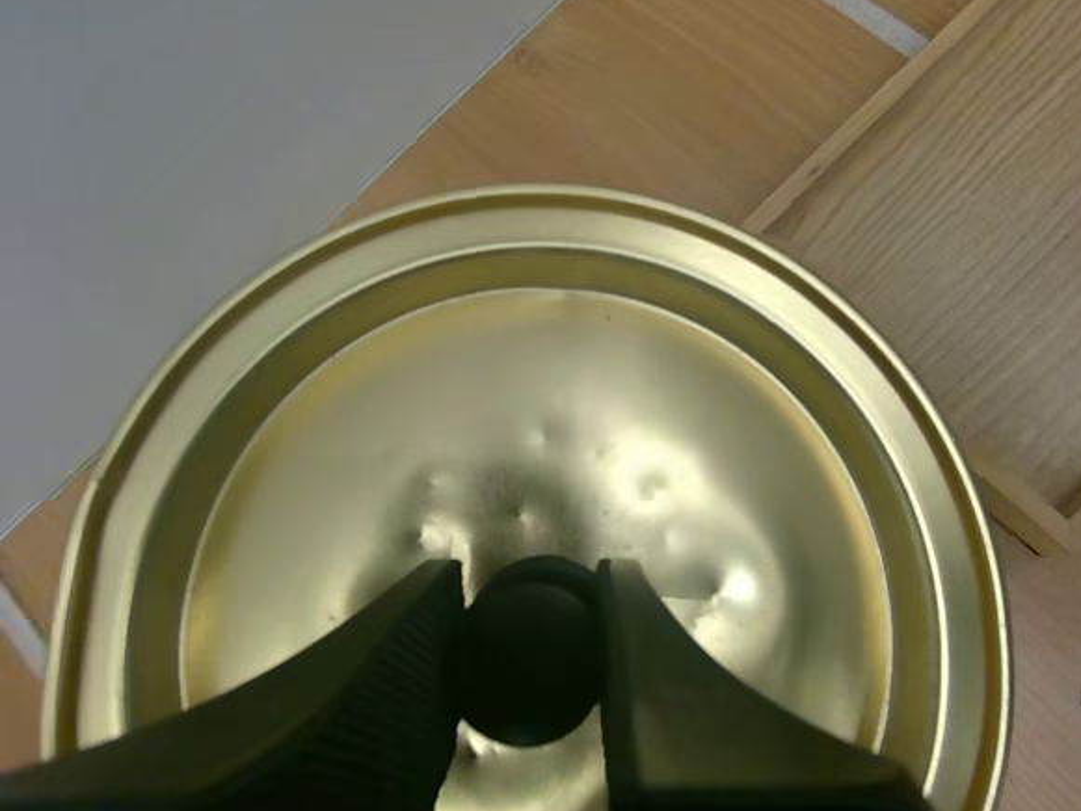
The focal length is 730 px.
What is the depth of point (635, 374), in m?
0.14
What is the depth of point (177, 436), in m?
0.13
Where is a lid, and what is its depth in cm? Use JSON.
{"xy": [480, 378], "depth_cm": 14.4}
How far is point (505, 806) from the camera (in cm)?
12.6
